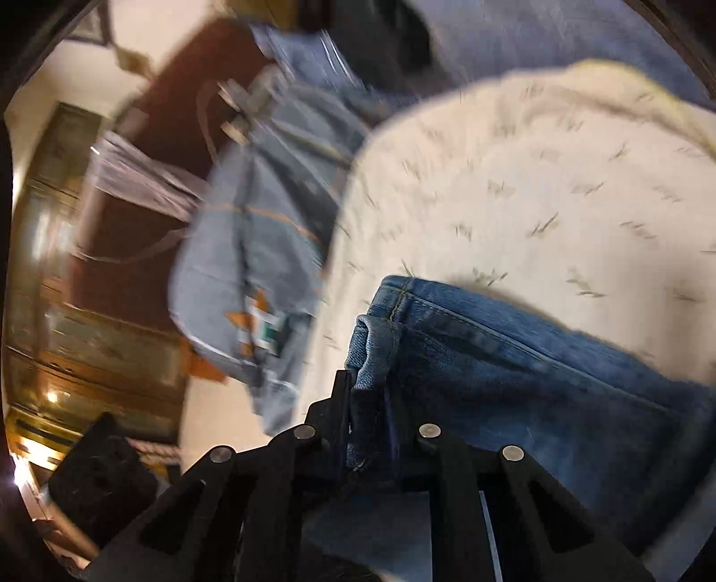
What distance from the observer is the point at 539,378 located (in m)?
0.12

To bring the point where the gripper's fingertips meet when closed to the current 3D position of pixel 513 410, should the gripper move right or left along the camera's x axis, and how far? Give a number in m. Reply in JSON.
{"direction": "right", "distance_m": 0.078}

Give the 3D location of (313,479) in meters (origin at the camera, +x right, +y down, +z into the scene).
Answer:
(-0.014, 0.048, 0.065)

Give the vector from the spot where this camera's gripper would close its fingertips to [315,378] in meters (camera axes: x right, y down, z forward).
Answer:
(-0.048, 0.034, 0.131)

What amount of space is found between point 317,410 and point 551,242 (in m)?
0.16

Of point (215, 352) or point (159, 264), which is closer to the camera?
point (215, 352)

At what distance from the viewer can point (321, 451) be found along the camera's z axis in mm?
74

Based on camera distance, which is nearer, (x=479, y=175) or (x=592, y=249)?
(x=592, y=249)

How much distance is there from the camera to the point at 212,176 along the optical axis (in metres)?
0.45

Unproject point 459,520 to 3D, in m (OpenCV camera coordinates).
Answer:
(0.021, 0.048, 0.045)

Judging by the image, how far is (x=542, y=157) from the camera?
155 mm

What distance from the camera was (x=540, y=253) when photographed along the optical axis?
0.15 metres

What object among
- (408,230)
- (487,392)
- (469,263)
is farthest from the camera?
(408,230)

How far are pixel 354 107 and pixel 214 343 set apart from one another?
1.283ft

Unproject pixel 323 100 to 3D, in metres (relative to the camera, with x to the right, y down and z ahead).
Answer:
(-0.061, -0.311, 0.331)

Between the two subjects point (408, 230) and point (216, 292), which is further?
point (216, 292)

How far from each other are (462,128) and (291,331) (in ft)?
0.95

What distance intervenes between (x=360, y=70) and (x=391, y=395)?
371 mm

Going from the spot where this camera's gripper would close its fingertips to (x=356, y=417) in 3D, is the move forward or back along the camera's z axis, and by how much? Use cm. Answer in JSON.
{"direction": "back", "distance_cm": 2.5}

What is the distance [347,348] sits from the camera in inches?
9.46

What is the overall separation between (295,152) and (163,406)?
2.88 m

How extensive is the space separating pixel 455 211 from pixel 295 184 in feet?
0.74

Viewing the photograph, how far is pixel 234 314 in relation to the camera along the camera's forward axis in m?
0.34

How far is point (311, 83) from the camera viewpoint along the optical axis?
33.2 centimetres

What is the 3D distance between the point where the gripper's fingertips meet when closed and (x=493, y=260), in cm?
11.5

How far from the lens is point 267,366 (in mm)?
332

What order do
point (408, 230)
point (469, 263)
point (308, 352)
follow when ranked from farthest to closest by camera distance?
point (308, 352), point (408, 230), point (469, 263)
